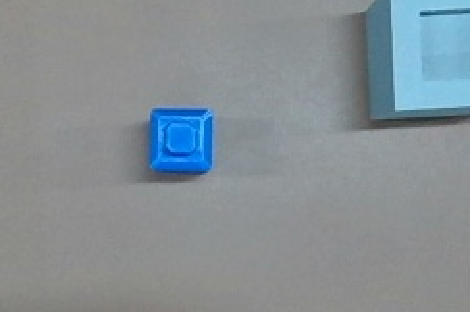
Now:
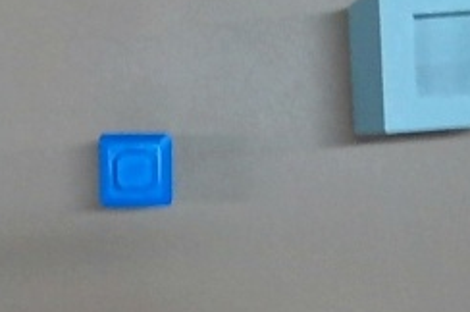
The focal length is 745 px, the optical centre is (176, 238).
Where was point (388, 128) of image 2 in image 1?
[397, 107]
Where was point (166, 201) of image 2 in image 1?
[206, 168]
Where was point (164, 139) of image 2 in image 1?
[206, 114]
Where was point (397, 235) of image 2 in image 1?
[407, 209]
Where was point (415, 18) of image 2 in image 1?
[421, 15]
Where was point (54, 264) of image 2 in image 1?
[106, 228]
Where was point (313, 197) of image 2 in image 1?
[332, 173]
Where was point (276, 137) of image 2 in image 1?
[301, 121]
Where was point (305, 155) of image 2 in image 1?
[326, 136]
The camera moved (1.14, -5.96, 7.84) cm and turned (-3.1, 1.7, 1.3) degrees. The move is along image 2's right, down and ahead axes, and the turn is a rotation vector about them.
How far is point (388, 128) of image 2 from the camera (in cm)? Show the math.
In image 1: (397, 107)
Lens distortion: small
Without the rotation = (397, 107) rotated by (3.1, -1.7, -1.3) degrees = (372, 62)
Shift in y = 62 - 128 = -66 px
Pixels from centre = 62 - 238 = -176 px
Depth = (focal length × move down - pixels from centre × move ahead) / shift = (745 × (-5.96) - (-176) × 7.84) / (-66) = (-4440.2 - (-1379.84)) / (-66) = -3060.36 / (-66) = 46.4 cm
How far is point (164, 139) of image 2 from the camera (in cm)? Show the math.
In image 1: (206, 114)
Lens distortion: small
Without the rotation = (206, 114) rotated by (3.1, -1.7, -1.3) degrees = (181, 72)
Shift in y = 72 - 139 = -67 px
Pixels from centre = 72 - 238 = -166 px
Depth = (focal length × move down - pixels from centre × move ahead) / shift = (745 × (-5.96) - (-166) × 7.84) / (-67) = (-4440.2 - (-1301.44)) / (-67) = -3138.76 / (-67) = 46.8 cm
